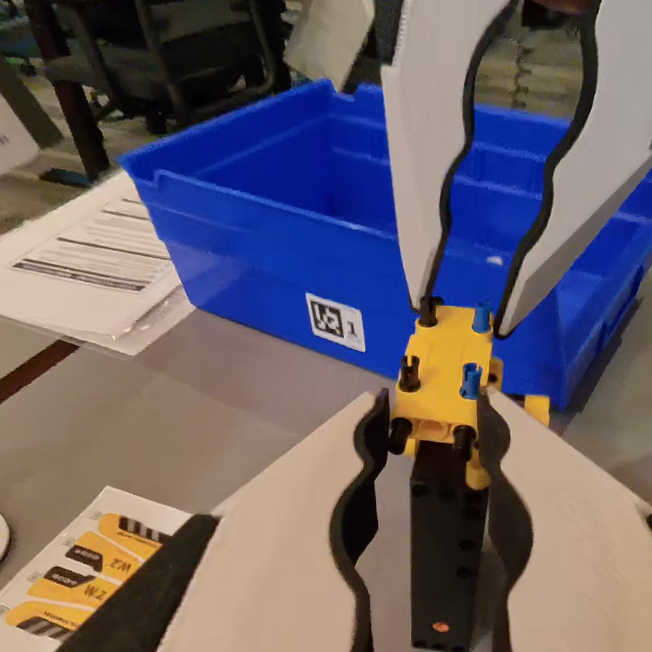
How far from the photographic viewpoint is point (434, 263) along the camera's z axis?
0.18 meters

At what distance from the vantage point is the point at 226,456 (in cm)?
33.8

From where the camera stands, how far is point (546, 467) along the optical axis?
0.10 m

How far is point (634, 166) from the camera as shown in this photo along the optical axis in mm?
152

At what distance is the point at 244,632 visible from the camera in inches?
2.83

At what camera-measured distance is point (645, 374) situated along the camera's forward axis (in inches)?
14.07

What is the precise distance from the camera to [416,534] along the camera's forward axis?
7.24 inches
